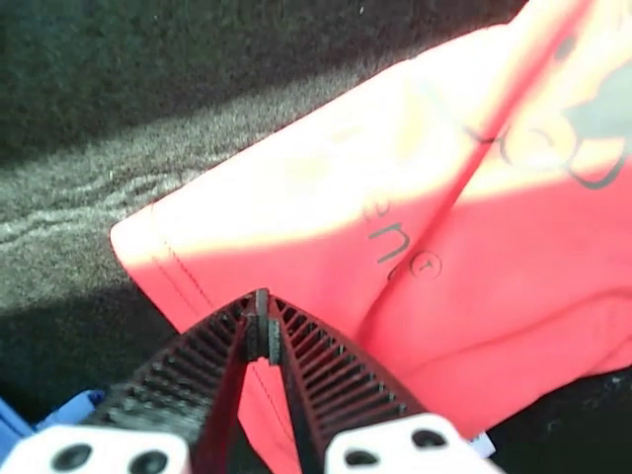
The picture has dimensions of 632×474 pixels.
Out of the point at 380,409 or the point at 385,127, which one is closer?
the point at 380,409

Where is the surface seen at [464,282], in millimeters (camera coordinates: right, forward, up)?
(58, 165, -19)

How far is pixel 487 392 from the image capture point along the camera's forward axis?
17.2cm

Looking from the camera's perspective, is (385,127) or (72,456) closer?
(72,456)

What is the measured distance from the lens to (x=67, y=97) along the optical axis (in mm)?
169

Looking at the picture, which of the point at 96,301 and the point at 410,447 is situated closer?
the point at 410,447

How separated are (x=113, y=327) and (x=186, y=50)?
114 mm

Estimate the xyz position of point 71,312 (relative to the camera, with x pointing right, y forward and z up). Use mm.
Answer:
(-97, 187, -34)

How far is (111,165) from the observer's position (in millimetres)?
174

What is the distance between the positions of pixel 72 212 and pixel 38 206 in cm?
1.4

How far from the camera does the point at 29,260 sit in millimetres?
183

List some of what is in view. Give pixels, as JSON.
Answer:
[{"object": "printed design", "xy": [574, 118]}]

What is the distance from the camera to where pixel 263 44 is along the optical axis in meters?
0.162

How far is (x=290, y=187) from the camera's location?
0.520ft

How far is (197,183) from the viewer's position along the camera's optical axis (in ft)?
0.543

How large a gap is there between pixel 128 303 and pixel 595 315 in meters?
0.180

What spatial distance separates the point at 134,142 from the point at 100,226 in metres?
0.037

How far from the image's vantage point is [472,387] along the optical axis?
0.564 feet
